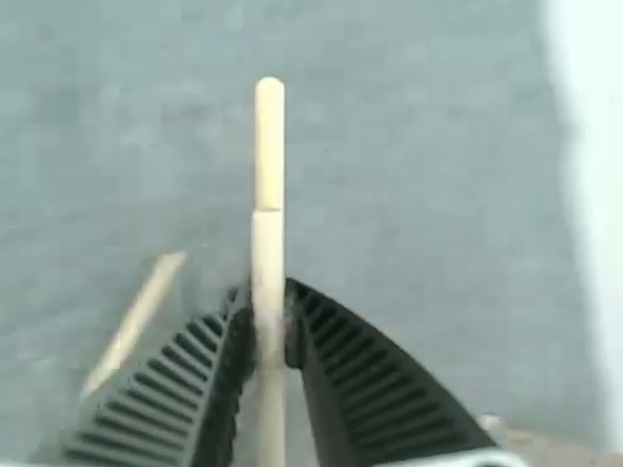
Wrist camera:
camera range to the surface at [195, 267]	22.5 cm
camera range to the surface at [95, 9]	19.9 cm
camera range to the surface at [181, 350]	10.3 cm
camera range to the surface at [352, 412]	9.2 cm
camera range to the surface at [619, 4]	34.9 cm
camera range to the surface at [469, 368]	34.3 cm
